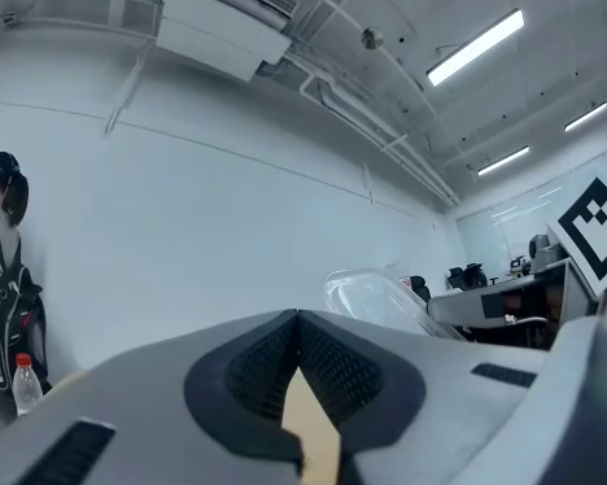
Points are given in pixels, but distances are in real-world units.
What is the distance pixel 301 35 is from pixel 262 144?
1.197m

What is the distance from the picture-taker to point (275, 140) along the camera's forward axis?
1.609 m

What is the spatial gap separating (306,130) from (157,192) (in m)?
1.637

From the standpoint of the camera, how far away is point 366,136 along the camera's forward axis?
2050 mm

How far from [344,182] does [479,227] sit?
14.958 ft

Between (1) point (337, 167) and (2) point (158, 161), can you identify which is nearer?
(2) point (158, 161)

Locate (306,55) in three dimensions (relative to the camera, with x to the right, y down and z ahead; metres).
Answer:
(0.042, -1.649, 1.279)

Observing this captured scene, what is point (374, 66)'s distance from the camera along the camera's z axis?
190.5cm

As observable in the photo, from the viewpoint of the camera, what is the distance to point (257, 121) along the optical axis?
1531mm

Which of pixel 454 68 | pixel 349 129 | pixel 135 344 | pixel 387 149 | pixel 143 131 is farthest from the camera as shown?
pixel 349 129

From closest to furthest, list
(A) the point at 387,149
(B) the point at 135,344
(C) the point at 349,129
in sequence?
(B) the point at 135,344 < (A) the point at 387,149 < (C) the point at 349,129

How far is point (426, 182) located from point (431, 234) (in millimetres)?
1062

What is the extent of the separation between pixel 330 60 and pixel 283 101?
674 mm

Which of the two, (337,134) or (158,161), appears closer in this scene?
(158,161)

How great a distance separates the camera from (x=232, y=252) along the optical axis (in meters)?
1.161

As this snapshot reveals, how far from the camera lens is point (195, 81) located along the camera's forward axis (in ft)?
3.977

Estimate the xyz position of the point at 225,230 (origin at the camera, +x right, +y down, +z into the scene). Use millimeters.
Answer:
(-484, -69, 1160)

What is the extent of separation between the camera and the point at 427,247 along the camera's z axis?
322.7 cm

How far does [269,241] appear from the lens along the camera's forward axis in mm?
1335

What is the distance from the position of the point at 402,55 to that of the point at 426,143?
2102 millimetres

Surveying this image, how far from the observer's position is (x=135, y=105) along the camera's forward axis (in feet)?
2.901

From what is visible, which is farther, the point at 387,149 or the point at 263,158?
the point at 387,149

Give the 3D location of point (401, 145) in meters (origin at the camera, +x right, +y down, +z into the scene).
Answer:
(1.345, -1.277, 2.306)
